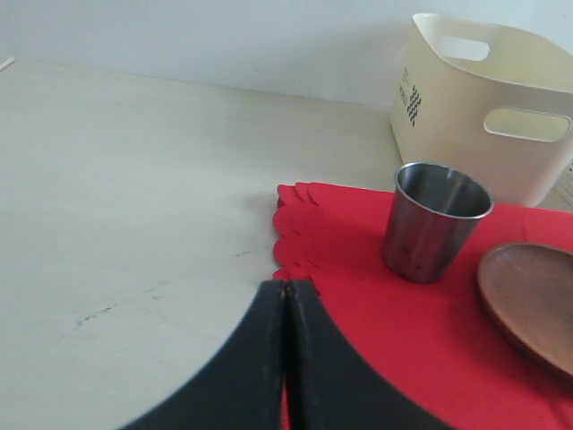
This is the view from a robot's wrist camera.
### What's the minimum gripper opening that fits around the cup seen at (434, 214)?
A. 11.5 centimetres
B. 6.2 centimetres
B

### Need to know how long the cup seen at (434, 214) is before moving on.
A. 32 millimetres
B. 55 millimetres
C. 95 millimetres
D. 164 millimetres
C

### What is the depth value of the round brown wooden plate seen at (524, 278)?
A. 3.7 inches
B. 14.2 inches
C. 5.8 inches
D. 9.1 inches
B

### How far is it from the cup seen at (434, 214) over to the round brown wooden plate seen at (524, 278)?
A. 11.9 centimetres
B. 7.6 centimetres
A

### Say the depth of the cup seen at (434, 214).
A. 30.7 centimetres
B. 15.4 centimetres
A

